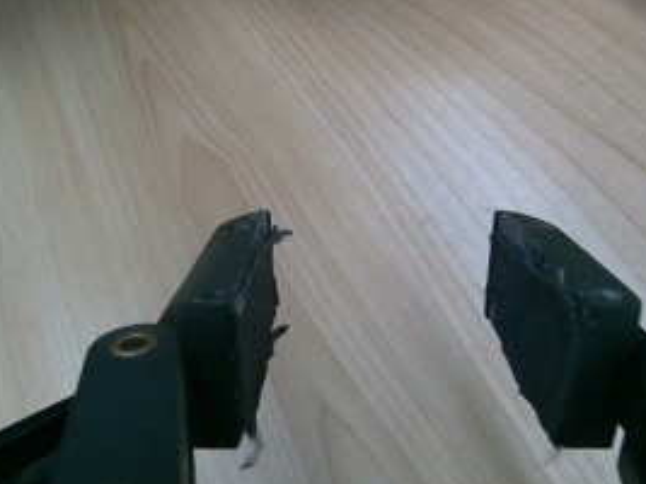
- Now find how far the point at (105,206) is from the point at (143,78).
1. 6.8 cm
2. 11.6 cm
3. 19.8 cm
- 1
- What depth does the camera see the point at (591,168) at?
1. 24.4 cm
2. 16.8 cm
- 2
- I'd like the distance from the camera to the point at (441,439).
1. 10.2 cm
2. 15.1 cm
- 2
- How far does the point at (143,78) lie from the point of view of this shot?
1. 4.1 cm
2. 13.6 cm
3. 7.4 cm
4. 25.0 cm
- 4
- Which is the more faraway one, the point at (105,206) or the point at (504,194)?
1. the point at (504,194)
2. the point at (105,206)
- 2
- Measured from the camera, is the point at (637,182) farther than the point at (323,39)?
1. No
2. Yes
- 1
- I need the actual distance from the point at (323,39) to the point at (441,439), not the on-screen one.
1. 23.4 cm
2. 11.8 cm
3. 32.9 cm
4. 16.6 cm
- 4
